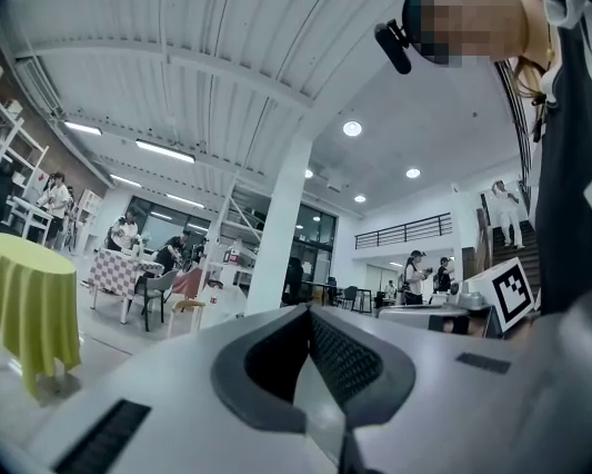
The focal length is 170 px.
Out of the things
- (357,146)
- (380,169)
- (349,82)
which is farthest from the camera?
(380,169)

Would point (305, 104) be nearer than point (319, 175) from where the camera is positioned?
Yes

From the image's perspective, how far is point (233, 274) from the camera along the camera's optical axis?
18.150ft

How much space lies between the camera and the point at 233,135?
88.20 inches

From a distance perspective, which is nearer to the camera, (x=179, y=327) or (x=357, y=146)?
(x=179, y=327)

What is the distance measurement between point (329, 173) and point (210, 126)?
15.667 ft

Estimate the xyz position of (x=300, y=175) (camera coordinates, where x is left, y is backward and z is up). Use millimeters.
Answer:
(-45, -1699, 653)

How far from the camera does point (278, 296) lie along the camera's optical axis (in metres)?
1.436

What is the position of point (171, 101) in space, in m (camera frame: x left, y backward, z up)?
(1.783, -1.625, 1.851)

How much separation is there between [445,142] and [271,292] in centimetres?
573.2

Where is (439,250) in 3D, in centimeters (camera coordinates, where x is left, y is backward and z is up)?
(-523.7, -500.8, -60.1)

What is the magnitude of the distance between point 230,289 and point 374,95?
16.095 ft

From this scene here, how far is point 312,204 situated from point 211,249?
633.7 centimetres

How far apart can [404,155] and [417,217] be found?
2.811 m

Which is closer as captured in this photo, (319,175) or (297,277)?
(297,277)

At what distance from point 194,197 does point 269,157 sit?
3035 millimetres

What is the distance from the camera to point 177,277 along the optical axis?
107.54 inches

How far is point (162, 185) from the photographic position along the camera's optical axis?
392.6 centimetres

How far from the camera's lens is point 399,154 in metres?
4.317

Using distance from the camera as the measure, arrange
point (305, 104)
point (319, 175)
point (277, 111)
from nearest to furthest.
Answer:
point (305, 104) → point (277, 111) → point (319, 175)

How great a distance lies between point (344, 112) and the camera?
350.0 centimetres

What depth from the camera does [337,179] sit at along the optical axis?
6.339 meters

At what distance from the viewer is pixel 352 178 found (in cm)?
605.0
